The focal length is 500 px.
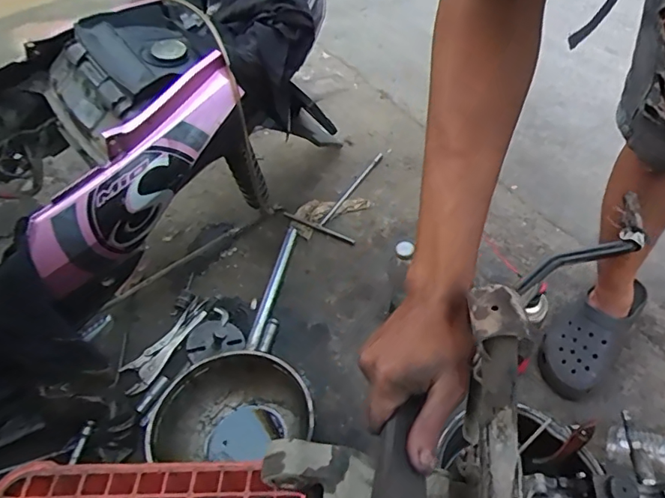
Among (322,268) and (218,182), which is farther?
(218,182)

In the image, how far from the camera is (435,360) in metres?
0.345

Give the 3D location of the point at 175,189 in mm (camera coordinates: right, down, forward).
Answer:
(-247, -95, 804)

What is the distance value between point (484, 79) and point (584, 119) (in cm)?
110.8

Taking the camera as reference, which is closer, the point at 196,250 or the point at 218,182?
the point at 196,250

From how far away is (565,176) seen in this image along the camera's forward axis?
1.155 metres

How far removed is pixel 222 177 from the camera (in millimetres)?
1286

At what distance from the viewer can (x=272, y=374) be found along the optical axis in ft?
2.874

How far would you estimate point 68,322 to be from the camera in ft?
2.711

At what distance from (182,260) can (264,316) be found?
24.5 cm

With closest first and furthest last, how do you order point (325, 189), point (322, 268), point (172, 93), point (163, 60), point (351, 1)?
point (172, 93) < point (163, 60) < point (322, 268) < point (325, 189) < point (351, 1)

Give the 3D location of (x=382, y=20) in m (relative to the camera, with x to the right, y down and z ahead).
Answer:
(0.183, -0.826, 1.782)

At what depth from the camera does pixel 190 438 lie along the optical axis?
869 mm

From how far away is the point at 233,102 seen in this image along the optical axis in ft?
2.626

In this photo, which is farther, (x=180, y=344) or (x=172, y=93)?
(x=180, y=344)

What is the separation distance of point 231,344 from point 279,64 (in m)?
0.523

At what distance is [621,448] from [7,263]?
3.117 ft

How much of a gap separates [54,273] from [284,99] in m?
0.431

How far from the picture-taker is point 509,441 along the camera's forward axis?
1.045 ft

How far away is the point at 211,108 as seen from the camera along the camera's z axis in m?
0.786

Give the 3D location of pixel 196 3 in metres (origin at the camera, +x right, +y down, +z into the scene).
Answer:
(-0.235, -0.429, 0.884)

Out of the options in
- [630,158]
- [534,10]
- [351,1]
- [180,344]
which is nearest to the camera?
[534,10]

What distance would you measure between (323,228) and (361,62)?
0.714m
